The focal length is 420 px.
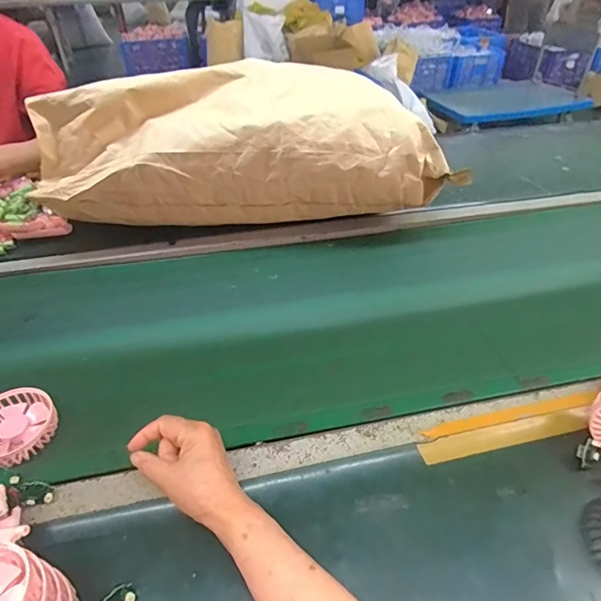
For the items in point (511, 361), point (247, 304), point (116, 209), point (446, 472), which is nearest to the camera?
point (446, 472)

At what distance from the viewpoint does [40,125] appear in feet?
2.406

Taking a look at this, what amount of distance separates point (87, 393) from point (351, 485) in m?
0.368

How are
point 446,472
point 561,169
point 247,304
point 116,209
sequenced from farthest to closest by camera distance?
1. point 561,169
2. point 116,209
3. point 247,304
4. point 446,472

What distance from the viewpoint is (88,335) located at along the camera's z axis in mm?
637

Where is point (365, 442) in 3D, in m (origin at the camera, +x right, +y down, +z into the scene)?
(0.074, 0.163, 0.482)

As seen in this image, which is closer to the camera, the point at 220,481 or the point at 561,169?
the point at 220,481

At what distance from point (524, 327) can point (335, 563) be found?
1.466ft

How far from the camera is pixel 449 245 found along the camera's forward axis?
0.784m

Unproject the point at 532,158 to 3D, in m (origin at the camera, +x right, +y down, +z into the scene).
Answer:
(0.594, -0.365, 1.077)

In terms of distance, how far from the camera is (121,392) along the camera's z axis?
1.849ft

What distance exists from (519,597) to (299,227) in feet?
2.115

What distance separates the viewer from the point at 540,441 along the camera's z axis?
1.575 ft

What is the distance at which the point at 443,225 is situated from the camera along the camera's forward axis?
828 mm

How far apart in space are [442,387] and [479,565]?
0.685 feet

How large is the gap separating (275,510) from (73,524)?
198mm

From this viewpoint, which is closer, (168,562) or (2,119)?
(168,562)

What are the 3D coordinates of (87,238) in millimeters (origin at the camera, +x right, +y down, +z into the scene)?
(-418, -121, 824)

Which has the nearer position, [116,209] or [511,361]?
[511,361]

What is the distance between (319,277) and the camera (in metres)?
0.723

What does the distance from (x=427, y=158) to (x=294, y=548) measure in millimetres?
658

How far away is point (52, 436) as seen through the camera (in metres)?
0.503

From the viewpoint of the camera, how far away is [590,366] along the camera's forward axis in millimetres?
579
